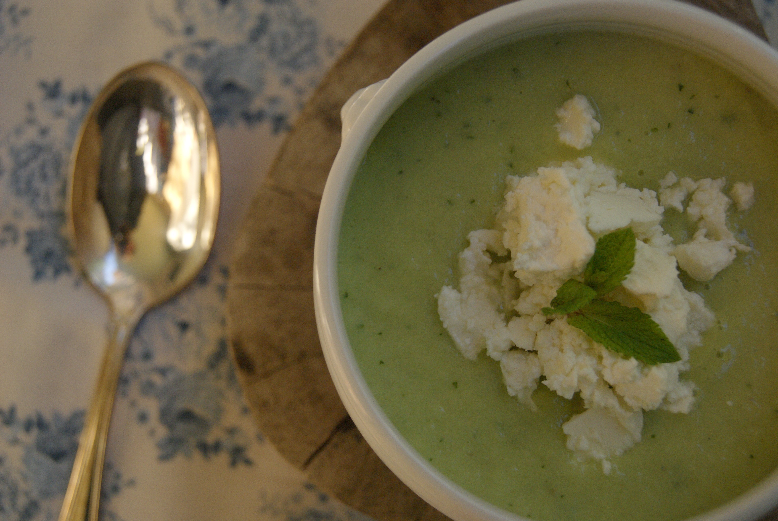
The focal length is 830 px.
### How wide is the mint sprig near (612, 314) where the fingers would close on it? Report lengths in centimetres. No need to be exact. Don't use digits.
three centimetres

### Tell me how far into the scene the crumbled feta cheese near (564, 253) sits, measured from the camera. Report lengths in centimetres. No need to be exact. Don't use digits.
twenty centimetres

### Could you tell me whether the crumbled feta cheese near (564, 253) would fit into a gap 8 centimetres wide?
yes

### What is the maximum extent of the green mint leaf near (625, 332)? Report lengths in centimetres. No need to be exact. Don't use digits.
three centimetres

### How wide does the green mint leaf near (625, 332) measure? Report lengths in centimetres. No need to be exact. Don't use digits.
one centimetre

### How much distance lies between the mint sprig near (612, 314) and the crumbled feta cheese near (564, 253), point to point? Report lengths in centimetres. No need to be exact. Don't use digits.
two centimetres

